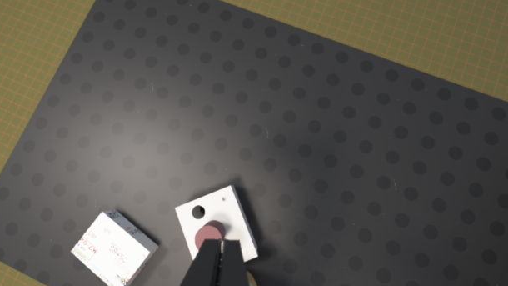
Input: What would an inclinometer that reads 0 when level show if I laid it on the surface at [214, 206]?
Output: 0°
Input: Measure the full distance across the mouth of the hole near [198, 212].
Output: 2.6 cm
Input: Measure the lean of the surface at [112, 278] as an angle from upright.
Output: 90°
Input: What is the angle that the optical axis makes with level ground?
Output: 80°
